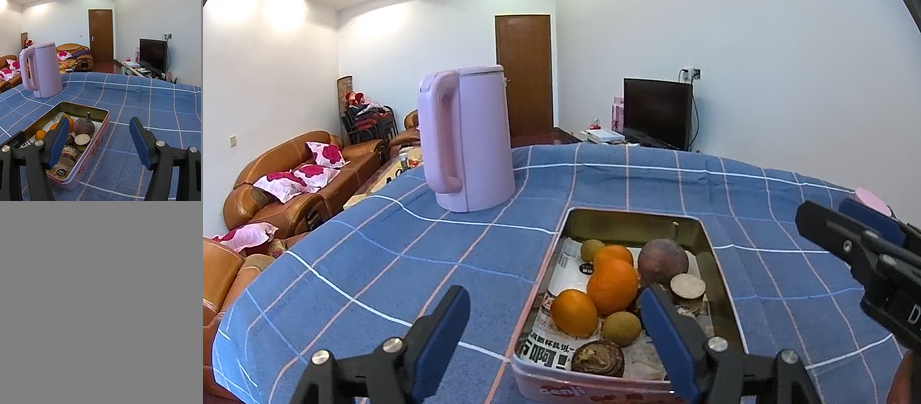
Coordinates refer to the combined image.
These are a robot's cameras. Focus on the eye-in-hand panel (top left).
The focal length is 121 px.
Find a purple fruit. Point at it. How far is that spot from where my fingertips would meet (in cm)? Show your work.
Where the fingertips would meet: pixel (99, 121), depth ≈ 12.9 cm
Purple fruit: pixel (83, 125), depth ≈ 24.6 cm
Ahead = object depth - fingertip depth = 24.6 - 12.9 = 11.7 cm
Right of the fingertips ≈ -3.4 cm
Down from the fingertips ≈ 4.4 cm
Distance = sqrt(ahead^2 + right^2 + down^2) = sqrt(11.7^2 + (-3.4)^2 + 4.4^2) = 13.0 cm
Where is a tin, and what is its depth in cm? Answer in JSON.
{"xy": [89, 156], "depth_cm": 19.0}
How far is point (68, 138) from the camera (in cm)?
22.3
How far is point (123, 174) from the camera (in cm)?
16.9
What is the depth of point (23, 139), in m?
0.141
